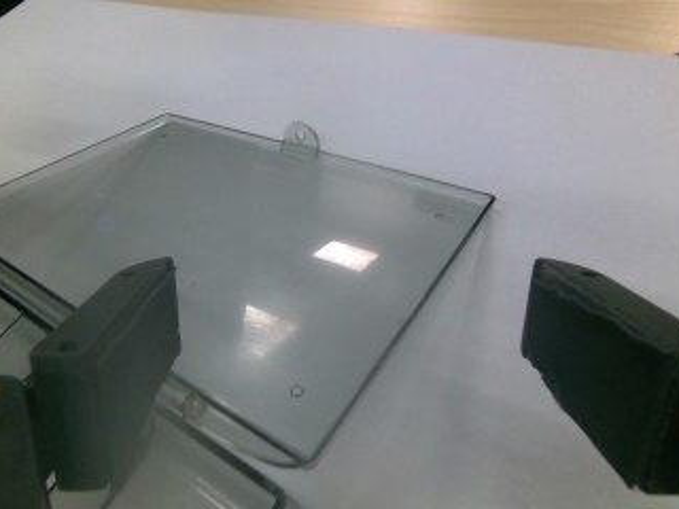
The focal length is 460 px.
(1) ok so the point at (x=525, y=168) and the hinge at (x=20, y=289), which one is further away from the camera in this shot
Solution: The point at (x=525, y=168).
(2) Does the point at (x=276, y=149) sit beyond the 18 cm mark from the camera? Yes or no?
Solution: Yes.
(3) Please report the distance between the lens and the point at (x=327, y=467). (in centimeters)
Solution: 13.4 cm.
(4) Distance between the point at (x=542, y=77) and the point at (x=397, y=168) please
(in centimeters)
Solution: 8.6 cm.
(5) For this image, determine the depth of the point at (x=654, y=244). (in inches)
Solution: 6.3 in.
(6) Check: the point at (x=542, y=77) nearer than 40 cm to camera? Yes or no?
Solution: Yes.
